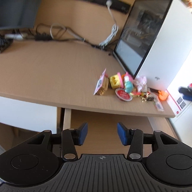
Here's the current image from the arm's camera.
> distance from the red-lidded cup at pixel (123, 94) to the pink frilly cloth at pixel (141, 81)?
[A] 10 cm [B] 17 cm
[A]
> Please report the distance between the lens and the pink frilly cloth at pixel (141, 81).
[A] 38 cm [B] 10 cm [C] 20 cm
[A]
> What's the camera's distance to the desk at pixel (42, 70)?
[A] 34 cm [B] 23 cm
[A]
